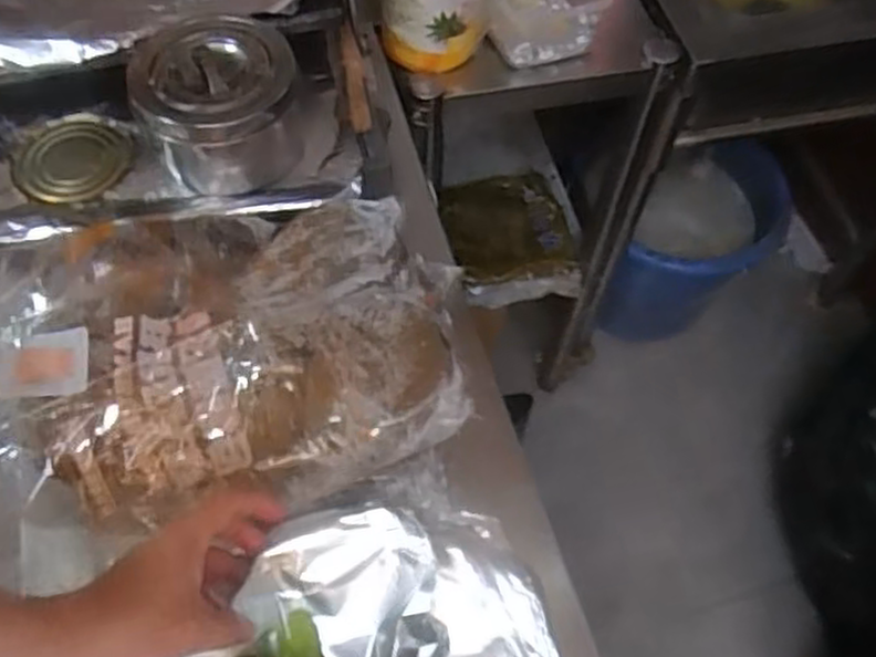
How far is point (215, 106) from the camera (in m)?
0.607
